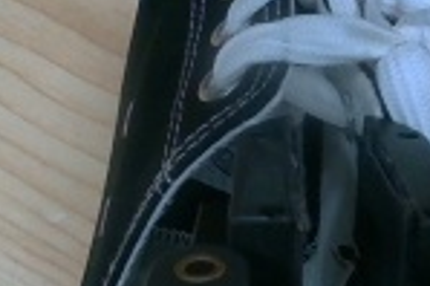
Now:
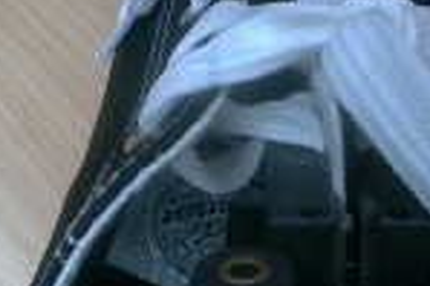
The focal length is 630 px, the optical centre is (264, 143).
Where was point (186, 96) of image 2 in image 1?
moved
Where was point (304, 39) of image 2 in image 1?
moved
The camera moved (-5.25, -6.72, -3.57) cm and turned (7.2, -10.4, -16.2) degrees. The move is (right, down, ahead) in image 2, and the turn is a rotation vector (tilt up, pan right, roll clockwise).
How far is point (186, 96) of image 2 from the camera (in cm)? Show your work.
Same point in image 1: it moved, so can't triangulate
Depth ≈ 10.9 cm
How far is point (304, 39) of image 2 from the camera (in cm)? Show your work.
Same point in image 1: it moved, so can't triangulate
Depth ≈ 10.3 cm
